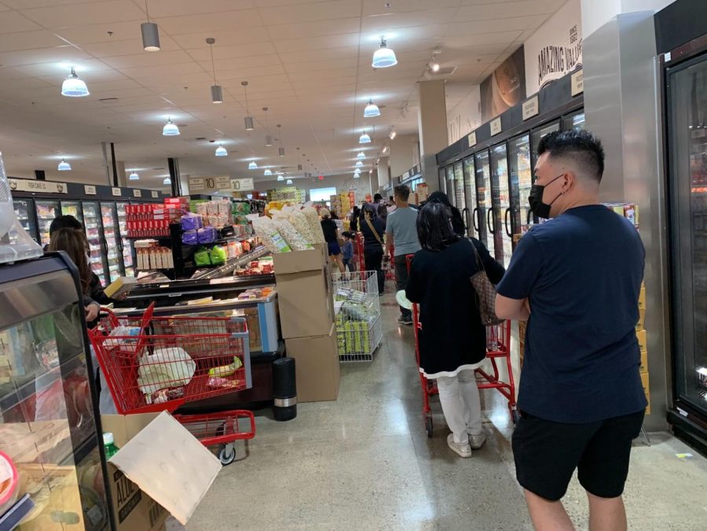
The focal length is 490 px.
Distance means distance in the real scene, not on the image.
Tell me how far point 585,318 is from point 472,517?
1.41 m

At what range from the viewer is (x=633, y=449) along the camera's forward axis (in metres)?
3.04

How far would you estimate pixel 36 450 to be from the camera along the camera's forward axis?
117 cm

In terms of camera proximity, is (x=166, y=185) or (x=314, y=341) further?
(x=166, y=185)

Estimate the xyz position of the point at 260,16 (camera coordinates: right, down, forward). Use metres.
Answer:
(-1.18, -3.16, 6.23)

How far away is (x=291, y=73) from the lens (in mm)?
8945

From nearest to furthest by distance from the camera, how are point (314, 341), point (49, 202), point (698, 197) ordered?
point (698, 197)
point (314, 341)
point (49, 202)

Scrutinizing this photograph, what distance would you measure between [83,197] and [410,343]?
7177 millimetres

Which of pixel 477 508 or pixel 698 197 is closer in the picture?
pixel 477 508

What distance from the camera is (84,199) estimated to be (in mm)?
9320

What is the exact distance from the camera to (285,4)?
19.5 feet

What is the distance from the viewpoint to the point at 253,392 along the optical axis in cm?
396

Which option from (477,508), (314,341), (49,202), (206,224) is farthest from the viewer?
(49,202)

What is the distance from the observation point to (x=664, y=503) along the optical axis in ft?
8.09

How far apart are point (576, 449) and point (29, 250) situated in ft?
5.64

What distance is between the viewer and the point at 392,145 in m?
19.9

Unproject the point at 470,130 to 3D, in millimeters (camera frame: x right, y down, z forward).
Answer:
(3079, -3543, 12883)

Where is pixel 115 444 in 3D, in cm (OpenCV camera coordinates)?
(-88, 66, 181)

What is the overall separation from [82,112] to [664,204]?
11059mm

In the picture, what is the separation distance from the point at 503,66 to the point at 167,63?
20.7 ft

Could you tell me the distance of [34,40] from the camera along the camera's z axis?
6406 mm

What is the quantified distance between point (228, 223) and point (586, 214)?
19.5ft
